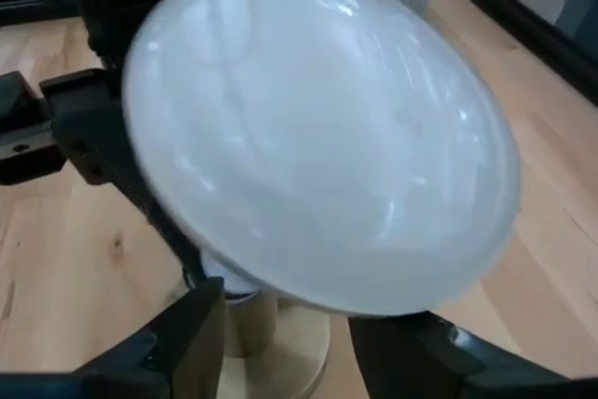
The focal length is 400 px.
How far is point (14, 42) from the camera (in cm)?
46.1
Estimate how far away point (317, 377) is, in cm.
20.5
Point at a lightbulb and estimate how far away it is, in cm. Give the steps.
Pixel: (325, 151)
Endpoints: (137, 157), (516, 157)
Size in pixels = 516 - 137 = 379 px
Real size ≈ 8.2 cm
Depth = focal length × real size / size in pixels = 400 × 8.2 / 379 = 8.7 cm
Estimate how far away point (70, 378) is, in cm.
3.5
